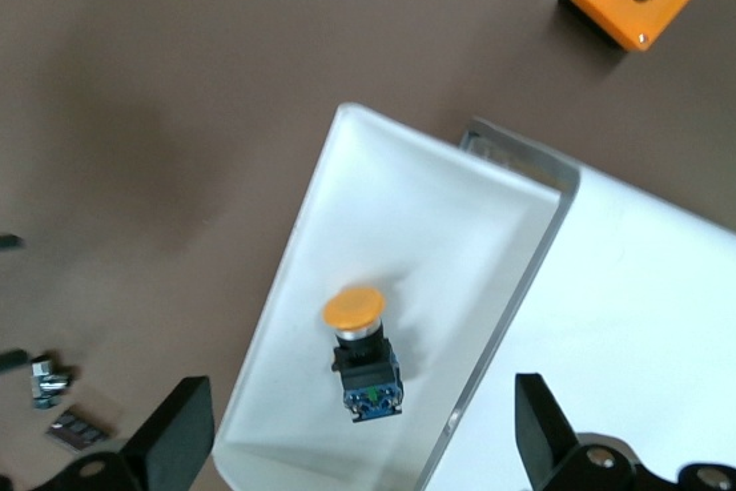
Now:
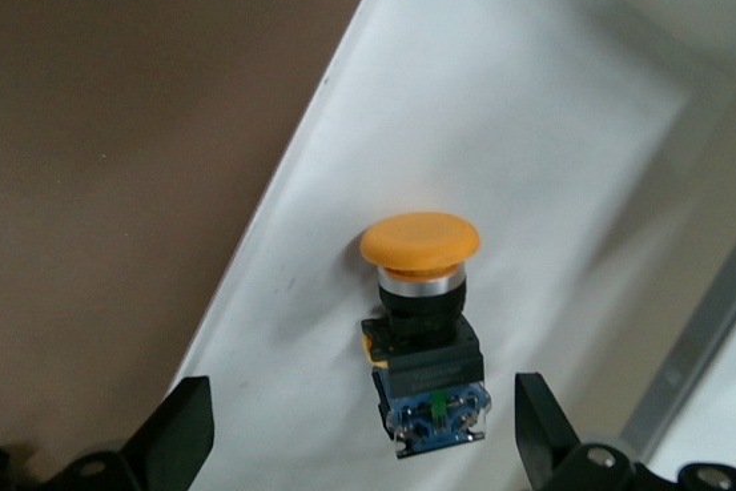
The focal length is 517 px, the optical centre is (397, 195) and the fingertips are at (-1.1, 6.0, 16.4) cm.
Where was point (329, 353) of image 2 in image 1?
[320, 365]
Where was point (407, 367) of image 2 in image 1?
[351, 375]
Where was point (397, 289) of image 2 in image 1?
[342, 336]
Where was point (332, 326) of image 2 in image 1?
[319, 351]
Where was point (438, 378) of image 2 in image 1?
[368, 380]
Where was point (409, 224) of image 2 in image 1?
[352, 297]
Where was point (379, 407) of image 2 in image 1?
[346, 395]
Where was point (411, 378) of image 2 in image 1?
[353, 380]
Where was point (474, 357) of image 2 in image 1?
[388, 369]
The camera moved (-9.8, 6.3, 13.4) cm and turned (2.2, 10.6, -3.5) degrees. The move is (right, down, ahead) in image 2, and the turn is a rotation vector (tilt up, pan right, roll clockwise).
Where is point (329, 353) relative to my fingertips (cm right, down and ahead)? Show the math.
In image 1: (320, 365)
Lens distortion: small
Corrected for the turn = (320, 365) rotated by (-2.2, -10.6, 3.5) degrees = (205, 388)
Shift in x = 205 - 329 = -124 px
Pixels from centre = 205 - 397 = -192 px
Depth = (focal length × move right - pixels from centre × move ahead) / shift = (517 × (-9.8) - (-192) × 13.4) / (-124) = (-5066.6 - (-2572.8)) / (-124) = -2493.8 / (-124) = 20.1 cm
Right of the camera = (x - centre x) × depth / focal length = (329 - 397) × 20.1 / 517 = -2.6 cm
Down from the camera = (y - centre y) × depth / focal length = (353 - 195) × 20.1 / 517 = 6.1 cm
From the fingertips = (right, down, depth) - fingertips = (-2.6, 6.1, 20.1) - (-1.1, 6.0, 16.4) = (-1.5, 0.1, 3.7) cm
Is that point where the fingertips would close? no
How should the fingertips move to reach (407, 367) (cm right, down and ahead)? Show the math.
In image 1: (351, 375)
Lens distortion: small
Corrected for the turn = (351, 375) rotated by (-2.2, -10.6, 3.5) degrees = (238, 398)
Shift in x = 238 - 407 = -169 px
Pixels from centre = 238 - 397 = -159 px
Depth = (focal length × move right - pixels from centre × move ahead) / shift = (517 × (-9.8) - (-159) × 13.4) / (-169) = (-5066.6 - (-2130.6)) / (-169) = -2936 / (-169) = 17.4 cm
Right of the camera = (x - centre x) × depth / focal length = (407 - 397) × 17.4 / 517 = 0.3 cm
Down from the camera = (y - centre y) × depth / focal length = (367 - 195) × 17.4 / 517 = 5.8 cm
From the fingertips = (right, down, depth) - fingertips = (0.3, 5.8, 17.4) - (-1.1, 6.0, 16.4) = (1.4, -0.2, 1.0) cm
Is that point where the fingertips would close? maybe
